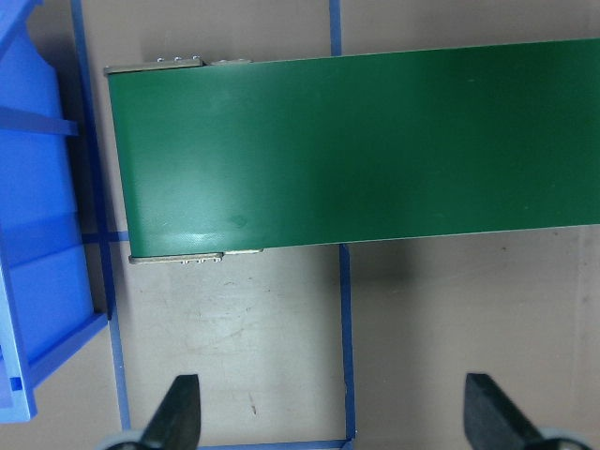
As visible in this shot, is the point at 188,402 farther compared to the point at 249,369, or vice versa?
the point at 249,369

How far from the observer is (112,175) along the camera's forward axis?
0.425m

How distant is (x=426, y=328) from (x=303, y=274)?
13.9 cm

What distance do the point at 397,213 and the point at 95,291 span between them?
1.015ft

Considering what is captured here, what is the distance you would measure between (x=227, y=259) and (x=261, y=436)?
197 mm

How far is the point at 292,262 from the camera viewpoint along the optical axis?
0.438m

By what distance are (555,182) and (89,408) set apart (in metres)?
0.503

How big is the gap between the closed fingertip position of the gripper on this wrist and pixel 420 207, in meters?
0.231

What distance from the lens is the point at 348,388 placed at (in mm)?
458

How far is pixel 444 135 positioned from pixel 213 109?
0.619 feet

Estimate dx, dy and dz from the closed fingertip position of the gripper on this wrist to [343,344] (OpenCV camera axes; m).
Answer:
(0.030, 0.065, 0.291)

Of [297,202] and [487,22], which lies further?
[487,22]

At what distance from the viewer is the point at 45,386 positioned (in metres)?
0.457

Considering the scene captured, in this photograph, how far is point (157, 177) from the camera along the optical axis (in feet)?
1.172

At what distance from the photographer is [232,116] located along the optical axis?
0.351 meters

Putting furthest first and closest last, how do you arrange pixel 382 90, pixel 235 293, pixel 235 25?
pixel 235 293, pixel 235 25, pixel 382 90

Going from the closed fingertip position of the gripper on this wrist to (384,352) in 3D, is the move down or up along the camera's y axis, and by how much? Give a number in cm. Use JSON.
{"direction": "down", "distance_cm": 7.3}

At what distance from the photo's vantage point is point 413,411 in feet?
1.516

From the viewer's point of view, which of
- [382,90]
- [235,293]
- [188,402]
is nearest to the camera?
[188,402]

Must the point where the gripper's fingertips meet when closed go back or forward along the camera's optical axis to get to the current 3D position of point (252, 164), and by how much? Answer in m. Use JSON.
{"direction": "forward", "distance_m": 0.196}

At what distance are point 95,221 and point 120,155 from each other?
0.359 feet

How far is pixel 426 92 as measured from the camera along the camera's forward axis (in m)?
0.349

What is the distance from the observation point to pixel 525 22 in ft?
1.328

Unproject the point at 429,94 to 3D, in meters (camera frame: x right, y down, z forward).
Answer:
(0.102, -0.106, 0.349)

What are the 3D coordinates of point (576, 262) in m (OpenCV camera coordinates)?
(0.277, 0.037, 0.439)

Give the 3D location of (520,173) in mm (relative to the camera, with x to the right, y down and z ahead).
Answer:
(180, -44, 358)

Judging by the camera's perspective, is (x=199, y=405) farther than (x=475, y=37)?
No
